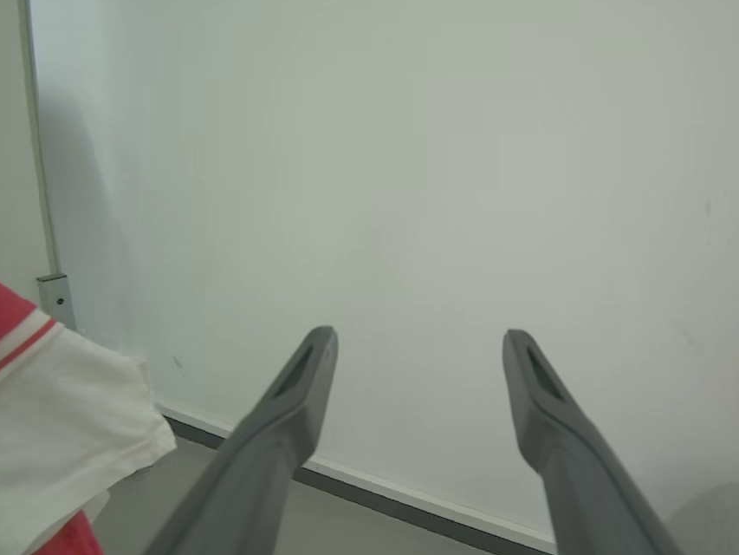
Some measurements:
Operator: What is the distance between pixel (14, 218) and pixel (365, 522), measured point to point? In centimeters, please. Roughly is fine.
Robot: ~78 cm
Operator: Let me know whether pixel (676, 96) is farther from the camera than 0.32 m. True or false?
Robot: True
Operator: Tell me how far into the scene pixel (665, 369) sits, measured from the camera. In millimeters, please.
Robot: I'd estimate 490 mm.
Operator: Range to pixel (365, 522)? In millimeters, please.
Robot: Its depth is about 732 mm.
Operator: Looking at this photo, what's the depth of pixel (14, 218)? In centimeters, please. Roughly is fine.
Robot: It's 76 cm away.
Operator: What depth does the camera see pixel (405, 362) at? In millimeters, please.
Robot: Estimated at 673 mm.
